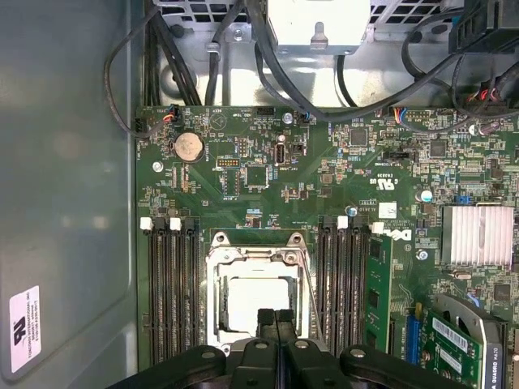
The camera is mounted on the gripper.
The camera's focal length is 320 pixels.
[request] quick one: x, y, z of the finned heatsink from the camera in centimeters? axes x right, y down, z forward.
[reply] [15.7, 2.5, 22.6]
